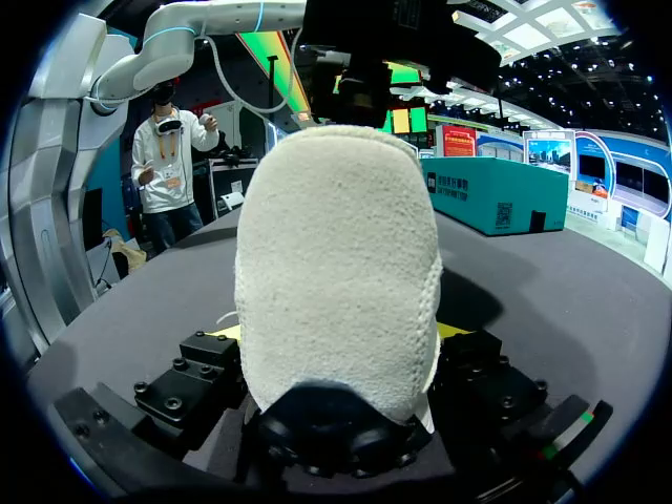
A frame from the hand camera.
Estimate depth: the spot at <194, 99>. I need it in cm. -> The camera sees the spot at <194, 99> at a depth of 362.2cm.
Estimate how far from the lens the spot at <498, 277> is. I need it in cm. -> Looking through the camera, the spot at <498, 277> is about 20.6cm away.
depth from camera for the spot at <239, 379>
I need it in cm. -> The range from the camera to the spot at <239, 379> is 7.3cm.
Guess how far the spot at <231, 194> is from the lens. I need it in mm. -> The spot at <231, 194> is at a depth of 2033mm.
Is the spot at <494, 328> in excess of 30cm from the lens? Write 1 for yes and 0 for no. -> 0
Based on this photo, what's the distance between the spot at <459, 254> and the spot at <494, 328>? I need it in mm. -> The Euclidean distance from the spot at <459, 254> to the spot at <494, 328> measures 155mm.
